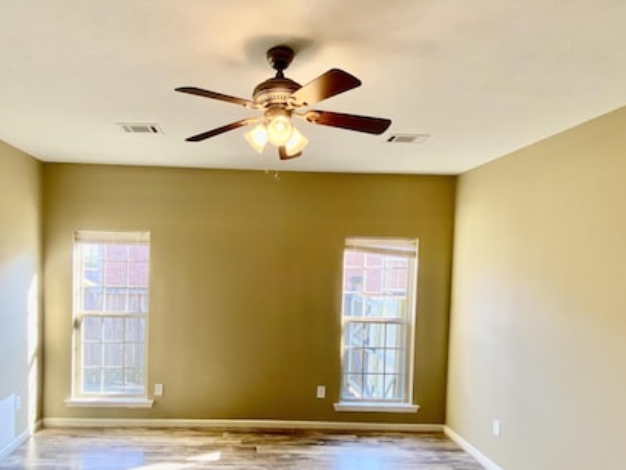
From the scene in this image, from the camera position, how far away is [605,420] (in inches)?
109

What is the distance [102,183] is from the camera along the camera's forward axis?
13.9ft

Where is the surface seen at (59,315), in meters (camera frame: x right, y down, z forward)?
(-2.58, 0.81, 4.07)

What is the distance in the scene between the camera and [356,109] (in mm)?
2846

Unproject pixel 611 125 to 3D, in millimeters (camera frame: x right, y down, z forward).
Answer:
(1725, -618, 2963)

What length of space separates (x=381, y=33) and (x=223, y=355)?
11.1ft

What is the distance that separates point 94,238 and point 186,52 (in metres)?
2.88

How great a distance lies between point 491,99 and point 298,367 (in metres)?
2.98

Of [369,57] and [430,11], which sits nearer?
[430,11]

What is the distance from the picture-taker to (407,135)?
3.41 meters

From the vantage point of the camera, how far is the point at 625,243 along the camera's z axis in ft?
9.12

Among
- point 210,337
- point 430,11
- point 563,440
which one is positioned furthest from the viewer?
point 210,337

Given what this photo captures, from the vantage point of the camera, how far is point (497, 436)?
12.3 ft

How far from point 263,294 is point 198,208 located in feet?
3.61

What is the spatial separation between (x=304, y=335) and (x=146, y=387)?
1735mm

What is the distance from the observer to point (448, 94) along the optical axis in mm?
2647

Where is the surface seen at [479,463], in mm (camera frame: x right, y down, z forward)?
(1435, 2016, 3876)

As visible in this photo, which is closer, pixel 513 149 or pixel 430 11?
pixel 430 11

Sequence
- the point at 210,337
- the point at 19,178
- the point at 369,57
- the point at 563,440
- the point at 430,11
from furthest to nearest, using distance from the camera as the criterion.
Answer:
1. the point at 210,337
2. the point at 19,178
3. the point at 563,440
4. the point at 369,57
5. the point at 430,11

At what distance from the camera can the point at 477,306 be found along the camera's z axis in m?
4.26

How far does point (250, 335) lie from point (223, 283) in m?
0.61

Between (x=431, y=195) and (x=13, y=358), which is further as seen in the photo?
(x=431, y=195)

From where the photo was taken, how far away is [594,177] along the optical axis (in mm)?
3057
